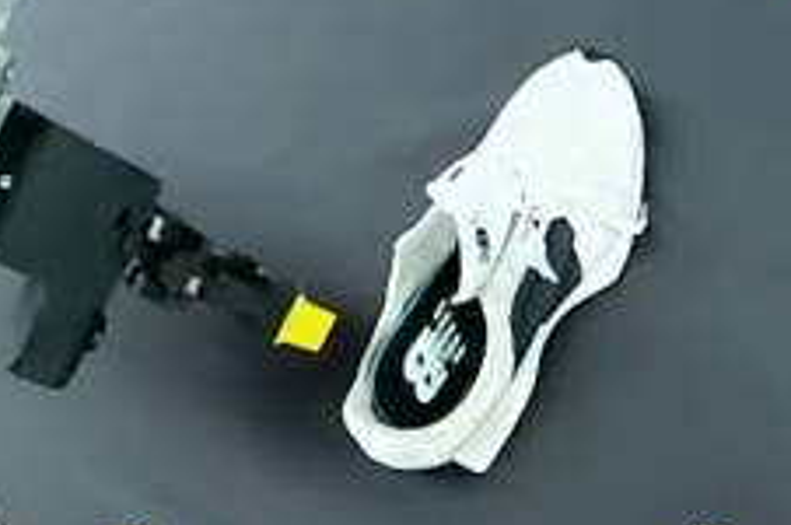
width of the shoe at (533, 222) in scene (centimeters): 10.9
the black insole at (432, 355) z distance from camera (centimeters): 44.3
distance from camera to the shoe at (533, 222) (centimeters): 42.1
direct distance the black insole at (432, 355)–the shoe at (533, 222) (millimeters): 100
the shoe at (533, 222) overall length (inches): 11.1
